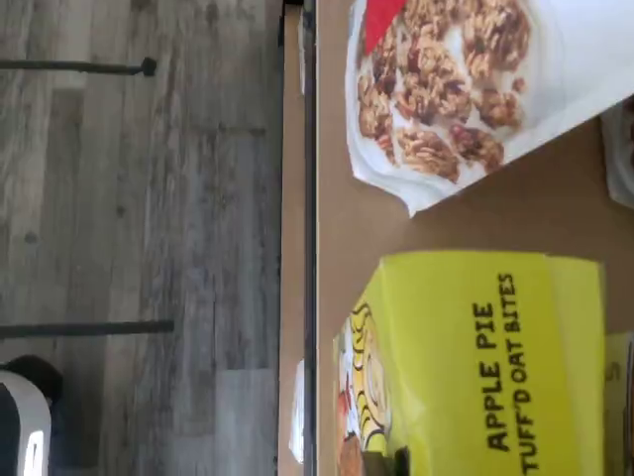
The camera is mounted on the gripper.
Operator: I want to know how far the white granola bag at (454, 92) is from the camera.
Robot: Estimated at 205 millimetres.
